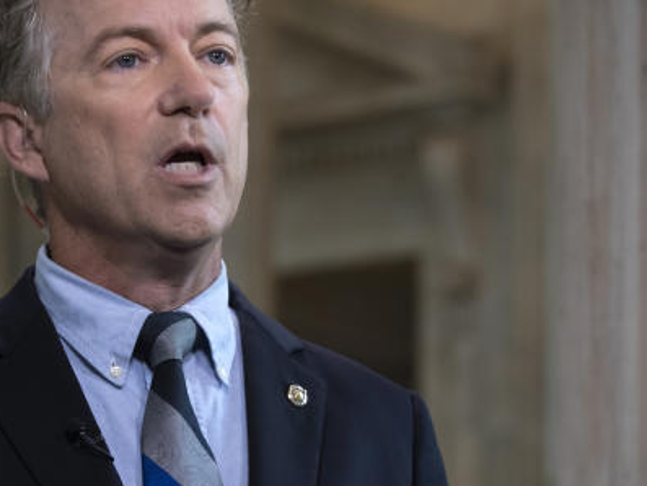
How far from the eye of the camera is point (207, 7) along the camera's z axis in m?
4.23

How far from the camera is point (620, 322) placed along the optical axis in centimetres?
739

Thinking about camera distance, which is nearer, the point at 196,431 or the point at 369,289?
the point at 196,431

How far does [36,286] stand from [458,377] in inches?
725

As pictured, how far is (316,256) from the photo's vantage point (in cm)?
2348

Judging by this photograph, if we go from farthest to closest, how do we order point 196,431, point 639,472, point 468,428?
point 468,428 > point 639,472 > point 196,431

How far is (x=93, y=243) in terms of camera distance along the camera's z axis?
429cm

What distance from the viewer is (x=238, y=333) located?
4.44 m

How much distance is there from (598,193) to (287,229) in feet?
53.1

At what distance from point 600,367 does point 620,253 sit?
0.37 metres

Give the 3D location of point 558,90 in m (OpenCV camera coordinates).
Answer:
(0.80, -0.52, 8.02)

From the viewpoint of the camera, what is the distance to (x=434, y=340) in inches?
903

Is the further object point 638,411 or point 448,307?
point 448,307

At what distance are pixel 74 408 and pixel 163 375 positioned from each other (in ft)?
0.57

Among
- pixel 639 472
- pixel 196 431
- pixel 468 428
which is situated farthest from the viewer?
pixel 468 428

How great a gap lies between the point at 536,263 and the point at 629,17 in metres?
14.5

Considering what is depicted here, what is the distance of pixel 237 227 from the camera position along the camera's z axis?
1678 centimetres

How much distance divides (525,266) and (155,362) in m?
18.0

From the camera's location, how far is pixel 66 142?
167 inches

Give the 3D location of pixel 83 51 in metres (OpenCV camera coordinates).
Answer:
(-0.44, -0.35, 4.22)

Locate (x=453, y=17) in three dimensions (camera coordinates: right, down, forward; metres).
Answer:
(1.33, -2.31, 23.99)

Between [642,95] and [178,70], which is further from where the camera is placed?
[642,95]

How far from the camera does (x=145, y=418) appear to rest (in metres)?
4.14
